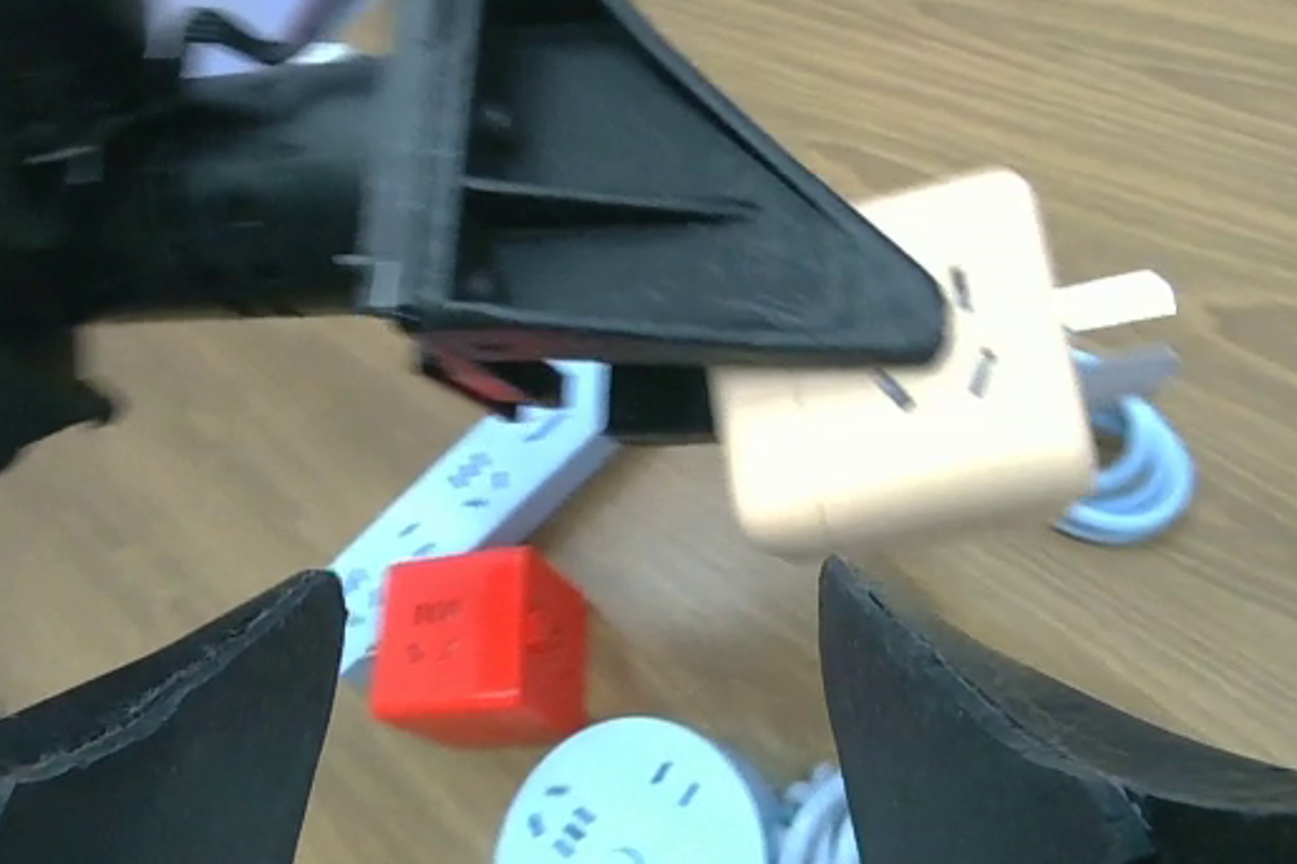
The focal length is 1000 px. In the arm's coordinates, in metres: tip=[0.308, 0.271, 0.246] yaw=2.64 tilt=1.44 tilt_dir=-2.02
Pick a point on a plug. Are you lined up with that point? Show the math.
Plug: pixel (968, 442)
Going straight down, the gripper lands at: (801, 818)
Gap right in the image ≈ 0.060 m
Gap up in the image ≈ 0.022 m
Image right, in the arm's axes = (cos(yaw), sin(yaw)) = (cos(2.64), sin(2.64)) = (-0.877, 0.481)
Image up, in the arm's axes = (-sin(yaw), cos(yaw)) = (-0.481, -0.877)
Move = gap right * image right + gap up * image up = 0.060 * (-0.877, 0.481) + 0.022 * (-0.481, -0.877) = (-0.063, 0.010) m
Target = tip + move = (0.308, 0.271) + (-0.063, 0.010) = (0.245, 0.281) m
Distance to move = sqrt((-0.063)^2 + 0.010^2) = 0.064 m
Lined up (within 0.02 m)? 0.064 >= 0.02, so no
